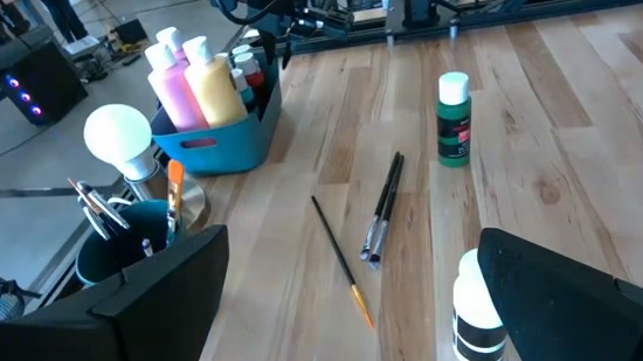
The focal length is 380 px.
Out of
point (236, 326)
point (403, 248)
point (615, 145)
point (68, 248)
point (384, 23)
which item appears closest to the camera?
point (236, 326)

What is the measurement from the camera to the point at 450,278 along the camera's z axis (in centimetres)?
31.4

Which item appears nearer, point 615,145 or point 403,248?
point 403,248

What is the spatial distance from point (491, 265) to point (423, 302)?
0.22 meters

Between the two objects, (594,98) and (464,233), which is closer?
(464,233)

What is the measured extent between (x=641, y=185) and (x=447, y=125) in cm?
18.0

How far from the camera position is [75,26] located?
3.62 m

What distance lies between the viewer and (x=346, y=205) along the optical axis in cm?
40.8

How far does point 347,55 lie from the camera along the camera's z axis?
0.69m

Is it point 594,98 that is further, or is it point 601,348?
point 594,98

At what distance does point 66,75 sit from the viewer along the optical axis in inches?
123.11

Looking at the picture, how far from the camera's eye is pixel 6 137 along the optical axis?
9.925 ft

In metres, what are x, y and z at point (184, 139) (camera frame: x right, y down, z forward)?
(-0.164, -0.049, 0.453)

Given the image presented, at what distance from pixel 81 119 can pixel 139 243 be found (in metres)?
3.22

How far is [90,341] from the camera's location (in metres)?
0.05

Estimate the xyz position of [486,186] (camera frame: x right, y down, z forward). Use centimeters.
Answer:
(16.8, 0.6, 38.2)

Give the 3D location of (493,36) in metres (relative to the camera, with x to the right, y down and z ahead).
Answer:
(0.283, -0.236, 0.621)

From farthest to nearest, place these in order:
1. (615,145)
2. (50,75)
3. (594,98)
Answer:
(50,75), (594,98), (615,145)

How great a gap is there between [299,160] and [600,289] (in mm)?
428

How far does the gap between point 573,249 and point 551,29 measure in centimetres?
43.7

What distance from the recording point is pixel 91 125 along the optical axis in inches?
13.68

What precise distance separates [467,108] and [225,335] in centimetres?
30.7

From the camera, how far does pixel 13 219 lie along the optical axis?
7.021ft
